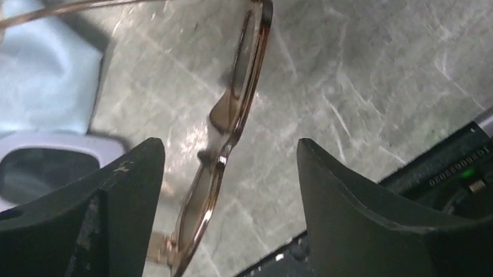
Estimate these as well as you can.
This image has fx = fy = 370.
sideways offset the light blue cloth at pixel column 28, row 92 vs gripper
I need it in centimetres. Answer: Left 9.6 cm
What's the approach-axis offset to the light blue cloth from the fingertips, in centimetres? Answer: 3.1 cm
